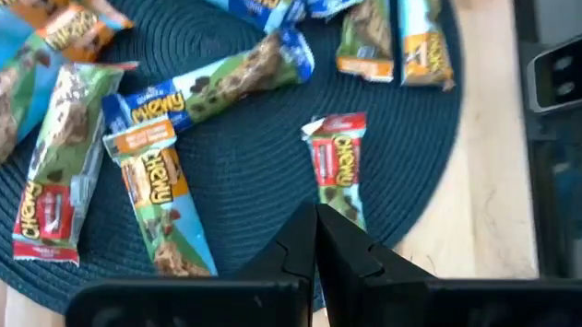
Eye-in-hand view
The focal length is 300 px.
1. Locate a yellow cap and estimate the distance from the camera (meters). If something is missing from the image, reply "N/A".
N/A
